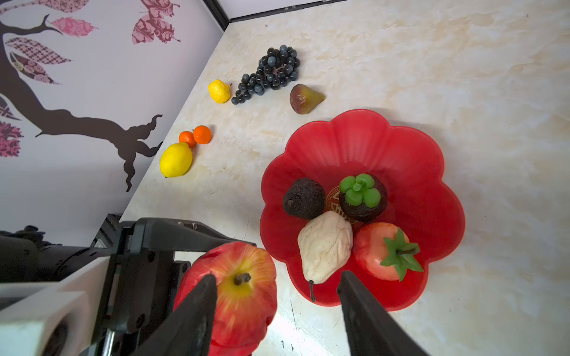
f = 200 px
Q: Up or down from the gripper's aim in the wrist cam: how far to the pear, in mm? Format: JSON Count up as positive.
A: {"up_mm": 35}
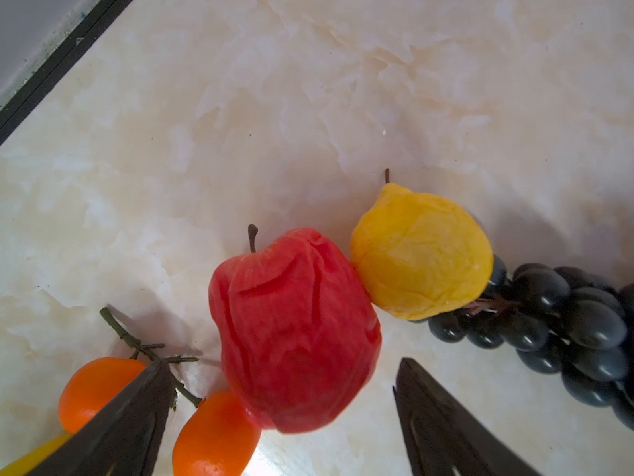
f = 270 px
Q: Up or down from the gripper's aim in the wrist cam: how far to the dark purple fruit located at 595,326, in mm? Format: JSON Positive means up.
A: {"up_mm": 6}
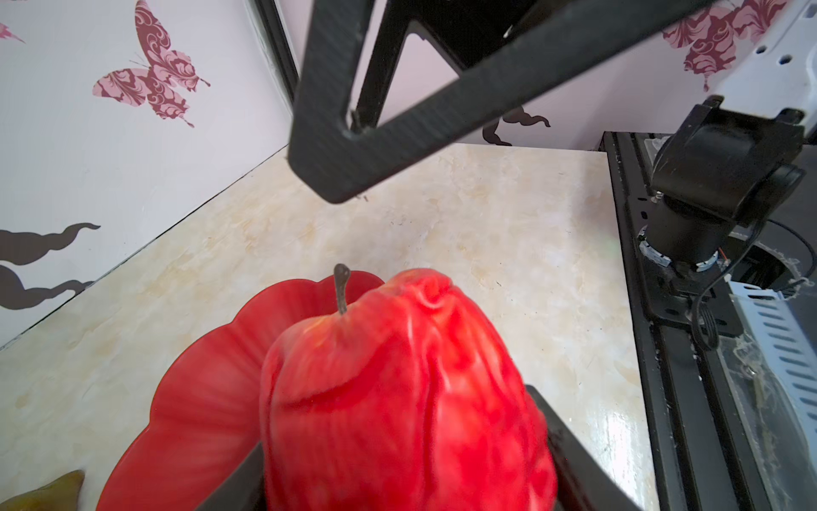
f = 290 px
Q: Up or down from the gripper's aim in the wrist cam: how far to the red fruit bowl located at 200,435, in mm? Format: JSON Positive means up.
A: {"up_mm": -153}
